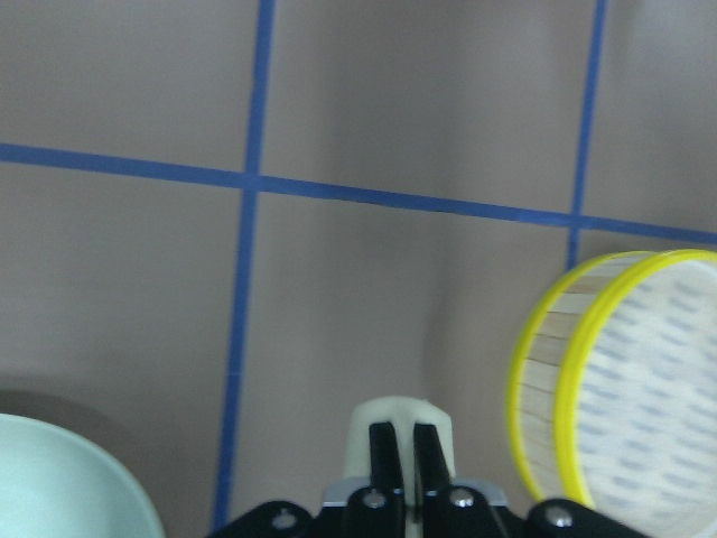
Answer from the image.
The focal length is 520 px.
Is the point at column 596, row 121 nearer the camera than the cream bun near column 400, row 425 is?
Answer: no
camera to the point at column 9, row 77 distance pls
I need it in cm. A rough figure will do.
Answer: 28 cm
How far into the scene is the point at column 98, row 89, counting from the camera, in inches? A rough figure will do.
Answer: 11 in
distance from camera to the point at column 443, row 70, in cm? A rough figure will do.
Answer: 36 cm
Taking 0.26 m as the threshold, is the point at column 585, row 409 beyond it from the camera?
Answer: yes
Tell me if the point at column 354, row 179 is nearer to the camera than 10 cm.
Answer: no
